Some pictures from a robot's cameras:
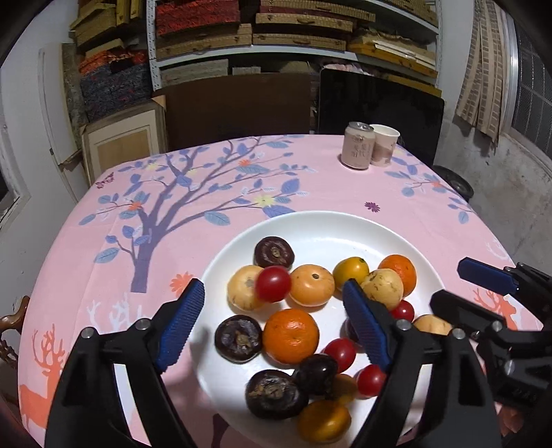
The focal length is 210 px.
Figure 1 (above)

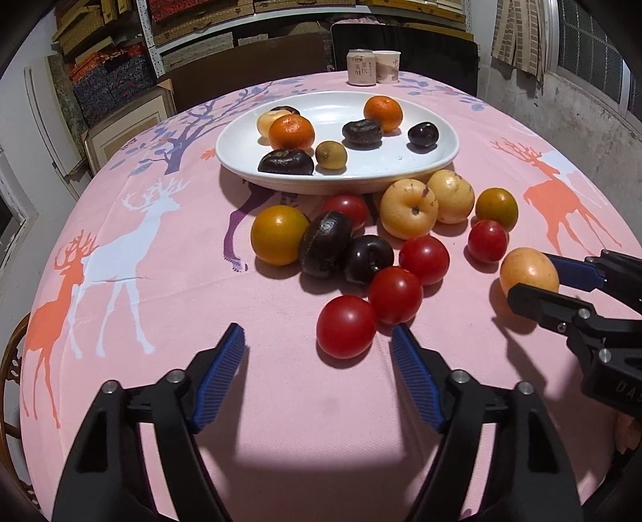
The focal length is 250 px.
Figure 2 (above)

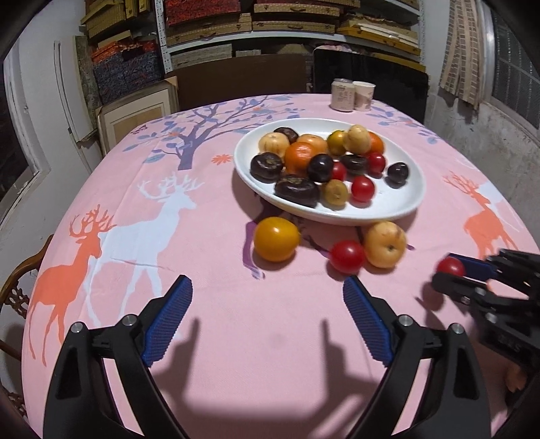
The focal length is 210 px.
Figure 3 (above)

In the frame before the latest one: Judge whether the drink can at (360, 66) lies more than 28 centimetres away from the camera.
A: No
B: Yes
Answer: B
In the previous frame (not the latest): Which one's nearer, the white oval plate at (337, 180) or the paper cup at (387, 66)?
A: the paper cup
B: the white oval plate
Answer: B
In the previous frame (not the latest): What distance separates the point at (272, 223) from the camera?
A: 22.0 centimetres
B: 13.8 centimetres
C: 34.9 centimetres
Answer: B
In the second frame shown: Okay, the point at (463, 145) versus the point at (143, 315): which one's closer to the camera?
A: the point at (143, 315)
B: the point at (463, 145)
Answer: A
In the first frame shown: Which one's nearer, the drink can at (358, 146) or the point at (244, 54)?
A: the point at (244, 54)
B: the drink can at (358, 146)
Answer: B
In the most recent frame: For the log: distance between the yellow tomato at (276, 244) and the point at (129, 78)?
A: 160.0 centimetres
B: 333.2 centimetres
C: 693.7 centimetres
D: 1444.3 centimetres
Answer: A
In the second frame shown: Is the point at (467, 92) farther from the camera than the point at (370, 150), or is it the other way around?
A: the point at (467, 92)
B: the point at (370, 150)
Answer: A
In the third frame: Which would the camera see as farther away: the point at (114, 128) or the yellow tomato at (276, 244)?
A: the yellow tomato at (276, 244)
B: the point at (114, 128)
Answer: B
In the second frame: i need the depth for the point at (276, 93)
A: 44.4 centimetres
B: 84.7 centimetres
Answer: A
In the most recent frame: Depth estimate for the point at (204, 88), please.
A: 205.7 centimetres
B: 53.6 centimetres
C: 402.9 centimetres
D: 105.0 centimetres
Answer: D
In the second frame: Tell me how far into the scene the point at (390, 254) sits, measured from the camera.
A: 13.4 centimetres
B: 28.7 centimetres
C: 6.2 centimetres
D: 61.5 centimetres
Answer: A
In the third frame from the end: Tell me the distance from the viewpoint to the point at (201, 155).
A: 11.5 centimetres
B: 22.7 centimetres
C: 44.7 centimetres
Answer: C
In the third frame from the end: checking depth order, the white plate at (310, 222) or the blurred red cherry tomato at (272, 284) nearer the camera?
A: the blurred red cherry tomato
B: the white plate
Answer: A
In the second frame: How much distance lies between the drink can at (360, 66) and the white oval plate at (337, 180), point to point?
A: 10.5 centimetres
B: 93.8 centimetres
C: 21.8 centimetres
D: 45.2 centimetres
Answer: D
